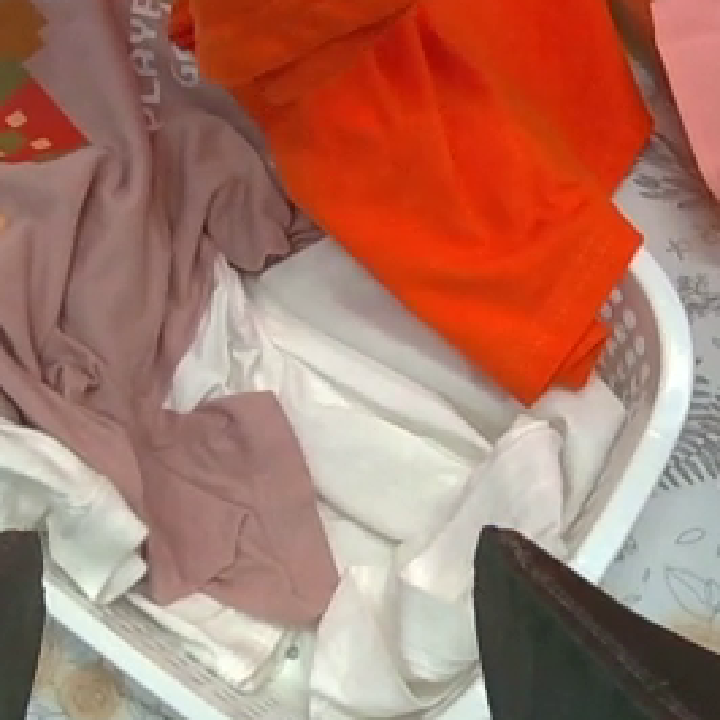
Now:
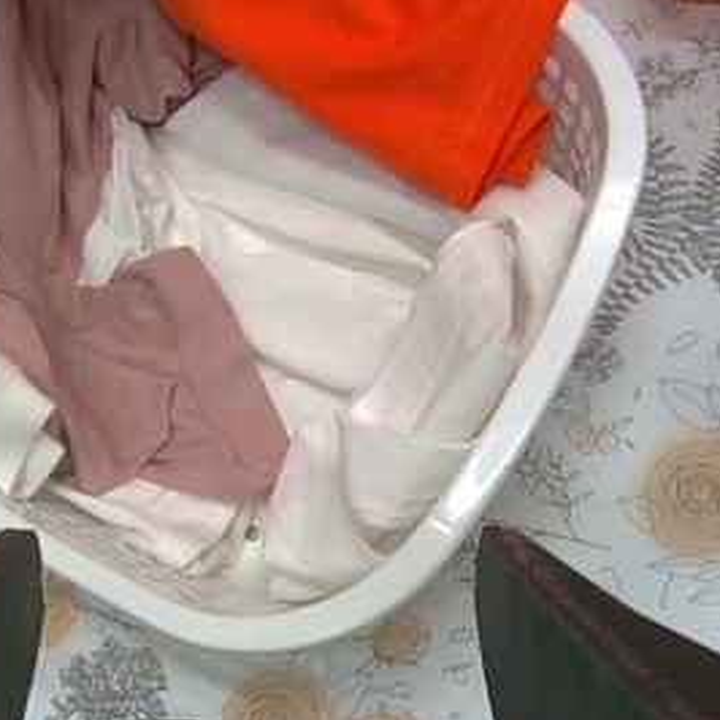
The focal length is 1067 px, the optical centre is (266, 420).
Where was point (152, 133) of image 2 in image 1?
[247, 281]
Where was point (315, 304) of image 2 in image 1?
[377, 459]
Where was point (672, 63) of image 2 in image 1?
[706, 285]
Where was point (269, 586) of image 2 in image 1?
[309, 707]
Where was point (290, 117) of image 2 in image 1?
[376, 290]
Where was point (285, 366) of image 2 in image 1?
[343, 509]
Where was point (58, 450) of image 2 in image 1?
[142, 567]
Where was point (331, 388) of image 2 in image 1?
[382, 535]
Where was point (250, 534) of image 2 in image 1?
[291, 653]
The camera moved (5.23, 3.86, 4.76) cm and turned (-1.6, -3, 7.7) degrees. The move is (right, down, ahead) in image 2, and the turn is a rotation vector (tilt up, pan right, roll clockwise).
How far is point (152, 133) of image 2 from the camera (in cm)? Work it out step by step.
Match in image 1: (247, 281)
Lens distortion: small
Without the rotation = (247, 281) rotated by (1.6, 3, -7.7) degrees = (282, 251)
Disparity in x = 282 − 152 = 130 px
Pixels from centre = 282 − 266 = 16 px
Depth = (focal length × move right − pixels from centre × move ahead) / disparity = (1067 × 5.23 − 16 × 4.76) / 130 = (5580.41 − 76.16) / 130 = 5504.25 / 130 = 42.3 cm
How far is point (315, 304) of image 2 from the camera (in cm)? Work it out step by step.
Match in image 1: (377, 459)
Lens distortion: small
Without the rotation = (377, 459) rotated by (1.6, 3, -7.7) degrees = (436, 410)
Disparity in x = 436 − 315 = 121 px
Pixels from centre = 436 − 266 = 170 px
Depth = (focal length × move right − pixels from centre × move ahead) / disparity = (1067 × 5.23 − 170 × 4.76) / 121 = (5580.41 − 809.2) / 121 = 4771.21 / 121 = 39.4 cm
